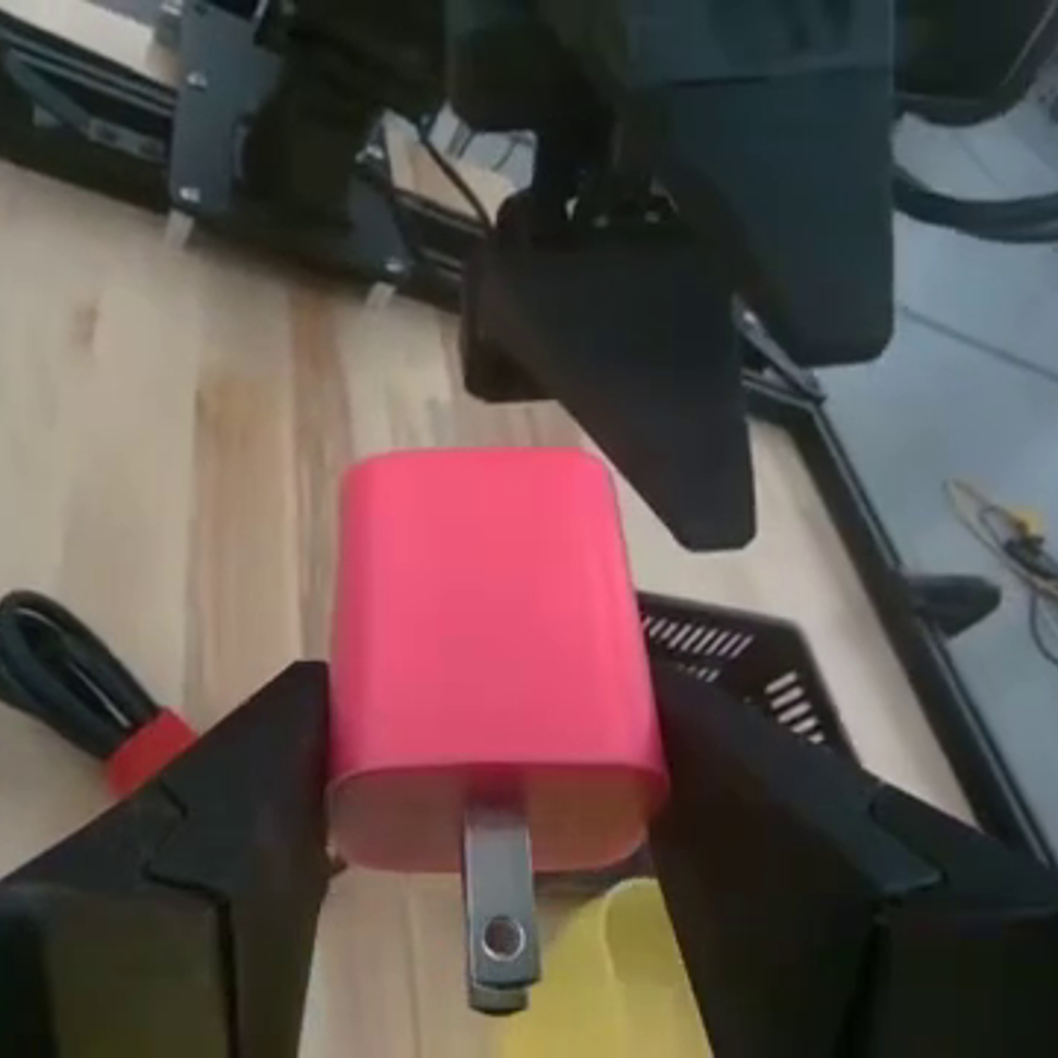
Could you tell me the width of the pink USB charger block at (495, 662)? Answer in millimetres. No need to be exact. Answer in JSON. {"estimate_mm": 31}
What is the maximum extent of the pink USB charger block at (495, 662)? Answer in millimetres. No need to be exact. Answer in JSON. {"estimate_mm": 49}
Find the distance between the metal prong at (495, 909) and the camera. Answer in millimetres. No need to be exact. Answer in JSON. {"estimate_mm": 86}
